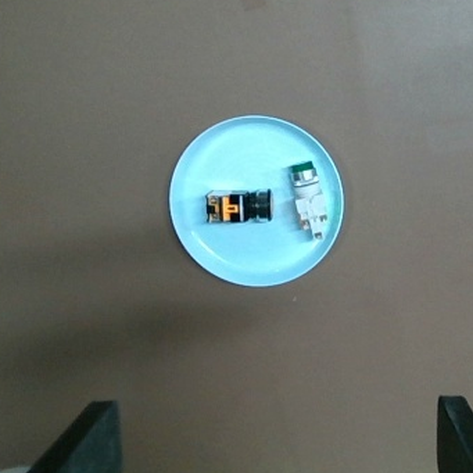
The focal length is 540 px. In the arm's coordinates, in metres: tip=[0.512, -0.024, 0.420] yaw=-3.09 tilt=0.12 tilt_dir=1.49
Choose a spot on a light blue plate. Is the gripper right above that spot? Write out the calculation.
Light blue plate: pixel (248, 153)
Going straight down, the gripper lands at: (312, 185)
Error right in the picture ≈ -0.067 m
Error up in the picture ≈ 0.032 m
Picture right, in the arm's axes = (cos(yaw), sin(yaw)) = (cos(-3.09), sin(-3.09)) = (-0.999, -0.052)
Picture up, in the arm's axes = (-sin(yaw), cos(yaw)) = (0.052, -0.999)
Move = error right × picture right + error up × picture up = -0.067 × (-0.999, -0.052) + 0.032 × (0.052, -0.999) = (0.069, -0.028) m
New position = tip + move = (0.512, -0.024) + (0.069, -0.028) = (0.581, -0.052) m
Distance to move = √(0.069² + (-0.028)²) = 0.074 m
Lined up (within 0.02 m)? 0.074 ≥ 0.02, so no
